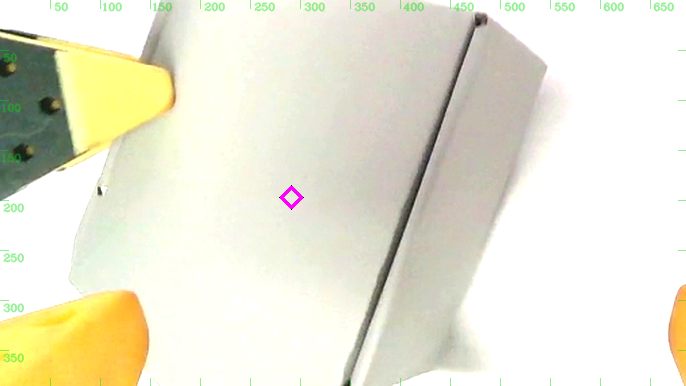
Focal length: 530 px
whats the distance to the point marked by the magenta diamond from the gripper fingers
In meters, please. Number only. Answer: 0.064
